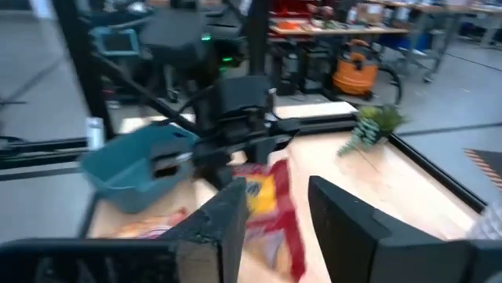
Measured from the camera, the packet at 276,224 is 226 millimetres away.
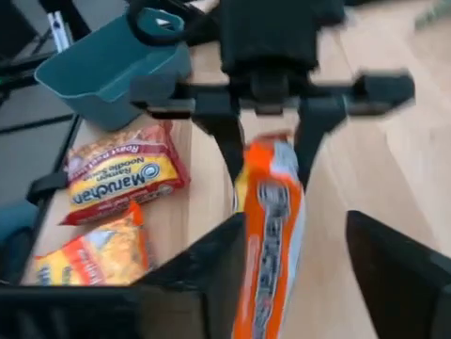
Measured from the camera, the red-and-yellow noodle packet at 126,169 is 339 millimetres away.
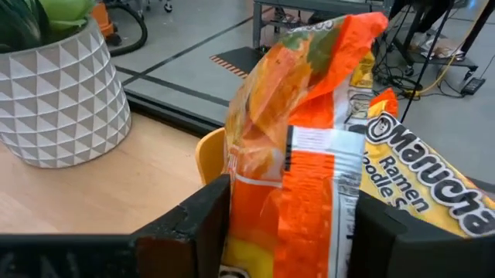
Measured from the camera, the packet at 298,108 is 77 millimetres away.
